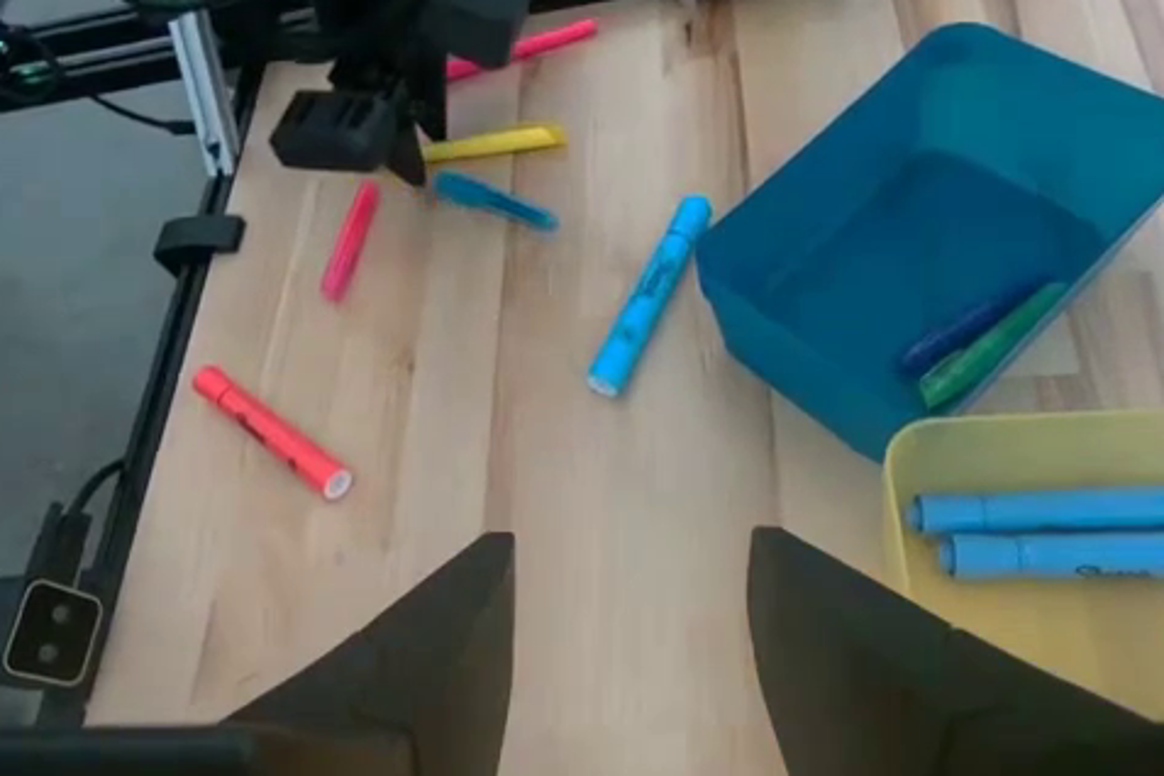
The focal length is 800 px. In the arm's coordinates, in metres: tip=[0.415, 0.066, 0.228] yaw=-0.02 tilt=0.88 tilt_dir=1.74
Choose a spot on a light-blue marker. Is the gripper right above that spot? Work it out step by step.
Light-blue marker: pixel (650, 294)
Going straight down, the gripper lands at: (727, 758)
Offset right in the picture ~ -0.015 m
Offset up in the picture ~ 0.215 m
Picture right, in the arm's axes = (cos(yaw), sin(yaw)) = (cos(-0.02), sin(-0.02)) = (1.000, -0.020)
Picture up, in the arm's axes = (-sin(yaw), cos(yaw)) = (0.020, 1.000)
Move = offset right * picture right + offset up * picture up = -0.015 * (1.000, -0.020) + 0.215 * (0.020, 1.000) = (-0.011, 0.215) m
Goal = tip + move = (0.415, 0.066) + (-0.011, 0.215) = (0.404, 0.281) m
Distance to move = sqrt((-0.011)**2 + 0.215**2) = 0.215 m
Lined up (within 0.02 m)? 0.215 >= 0.02, so no
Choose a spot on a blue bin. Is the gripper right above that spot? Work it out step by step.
Blue bin: pixel (960, 228)
Going straight down, the gripper lands at: (727, 758)
Offset right in the picture ~ 0.140 m
Offset up in the picture ~ 0.242 m
Picture right, in the arm's axes = (cos(yaw), sin(yaw)) = (cos(-0.02), sin(-0.02)) = (1.000, -0.020)
Picture up, in the arm's axes = (-sin(yaw), cos(yaw)) = (0.020, 1.000)
Move = offset right * picture right + offset up * picture up = 0.140 * (1.000, -0.020) + 0.242 * (0.020, 1.000) = (0.145, 0.239) m
Goal = tip + move = (0.415, 0.066) + (0.145, 0.239) = (0.560, 0.305) m
Distance to move = sqrt(0.145**2 + 0.239**2) = 0.280 m
Lined up (within 0.02 m)? 0.280 >= 0.02, so no
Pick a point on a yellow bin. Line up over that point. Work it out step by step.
Yellow bin: pixel (1106, 647)
Going straight down, the gripper lands at: (727, 758)
Offset right in the picture ~ 0.147 m
Offset up in the picture ~ 0.035 m
Picture right, in the arm's axes = (cos(yaw), sin(yaw)) = (cos(-0.02), sin(-0.02)) = (1.000, -0.020)
Picture up, in the arm's axes = (-sin(yaw), cos(yaw)) = (0.020, 1.000)
Move = offset right * picture right + offset up * picture up = 0.147 * (1.000, -0.020) + 0.035 * (0.020, 1.000) = (0.148, 0.032) m
Goal = tip + move = (0.415, 0.066) + (0.148, 0.032) = (0.563, 0.098) m
Distance to move = sqrt(0.148**2 + 0.032**2) = 0.151 m
Lined up before moving (within 0.02 m)? 0.151 >= 0.02, so no
